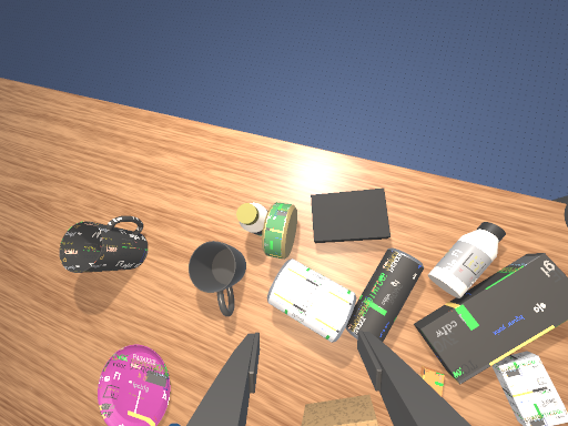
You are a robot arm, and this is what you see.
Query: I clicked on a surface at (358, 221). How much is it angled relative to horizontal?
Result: approx. 0°
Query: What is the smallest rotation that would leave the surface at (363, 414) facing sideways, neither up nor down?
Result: approx. 0°
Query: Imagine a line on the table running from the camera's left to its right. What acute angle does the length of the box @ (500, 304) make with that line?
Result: approx. 32°
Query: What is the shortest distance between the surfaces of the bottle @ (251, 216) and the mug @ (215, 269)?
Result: approx. 4 centimeters
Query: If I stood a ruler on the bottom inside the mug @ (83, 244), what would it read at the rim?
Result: approx. 9 centimeters
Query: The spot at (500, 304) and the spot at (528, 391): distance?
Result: approx. 11 centimeters
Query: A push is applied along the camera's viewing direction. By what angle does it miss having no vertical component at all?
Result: approx. 74°
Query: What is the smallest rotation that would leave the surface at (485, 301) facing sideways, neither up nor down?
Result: approx. 90°
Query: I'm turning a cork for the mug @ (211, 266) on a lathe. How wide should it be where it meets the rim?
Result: approx. 7 centimeters
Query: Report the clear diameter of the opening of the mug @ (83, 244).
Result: approx. 8 centimeters
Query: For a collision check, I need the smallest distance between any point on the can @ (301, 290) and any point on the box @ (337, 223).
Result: approx. 4 centimeters
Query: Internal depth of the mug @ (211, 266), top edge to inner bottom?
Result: approx. 6 centimeters
